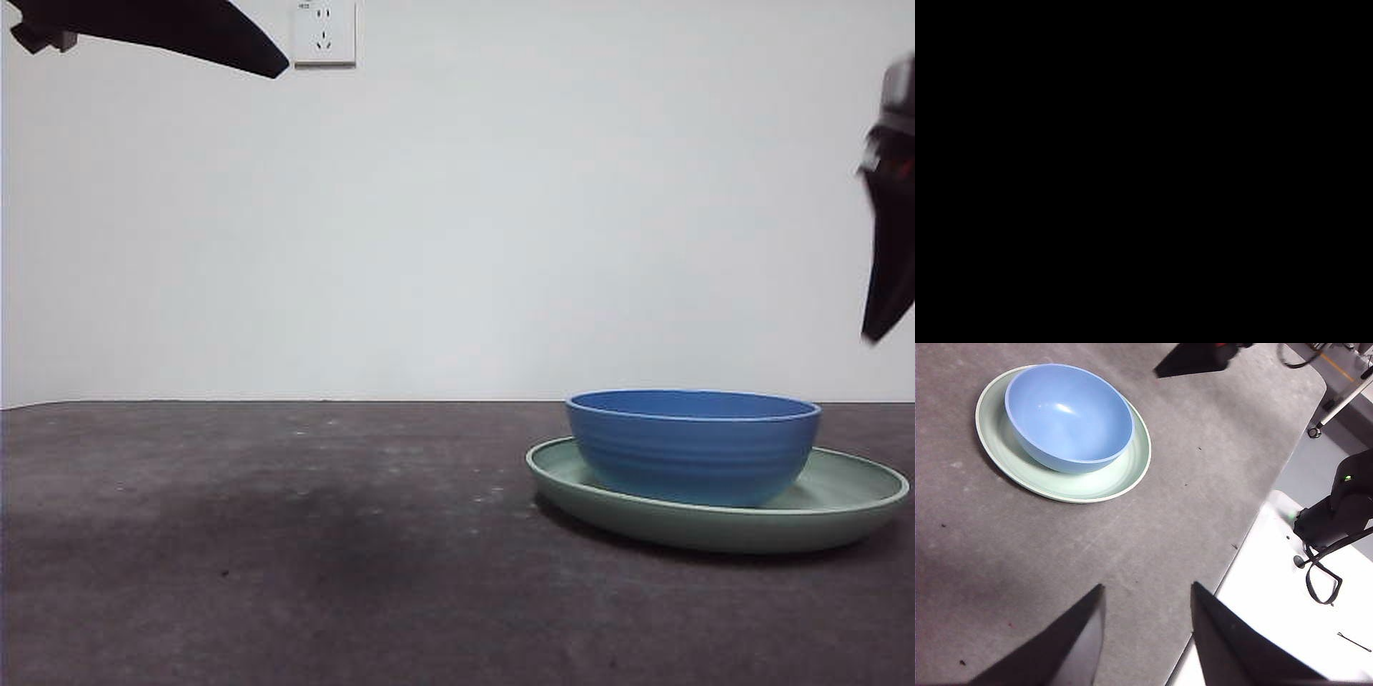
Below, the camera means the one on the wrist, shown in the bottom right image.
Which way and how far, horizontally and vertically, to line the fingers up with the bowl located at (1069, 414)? Move 10.2 cm to the left and 4.6 cm up.
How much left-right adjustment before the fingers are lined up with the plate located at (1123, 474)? My estimate is 3.3 cm to the left.
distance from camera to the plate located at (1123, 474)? The plate located at (1123, 474) sits about 40.7 cm away.
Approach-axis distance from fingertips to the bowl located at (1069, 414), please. 32.3 cm.
